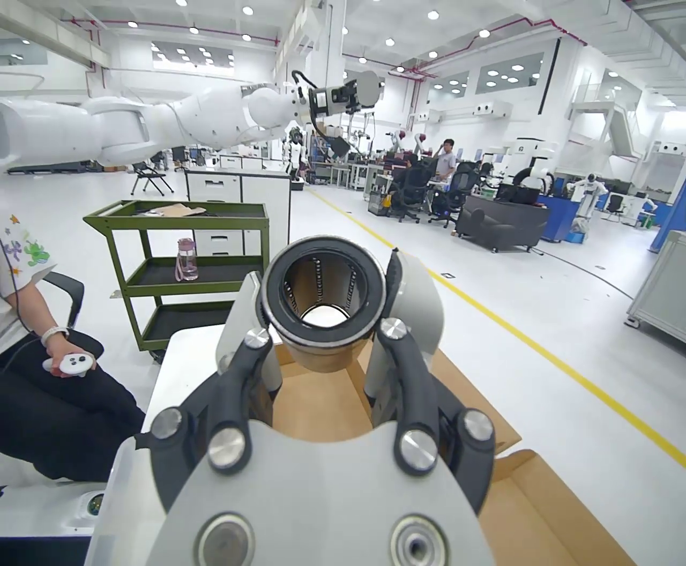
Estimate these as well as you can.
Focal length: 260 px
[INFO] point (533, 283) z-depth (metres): 2.3
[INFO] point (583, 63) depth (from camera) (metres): 3.7
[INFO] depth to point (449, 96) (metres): 5.9
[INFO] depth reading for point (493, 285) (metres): 2.2
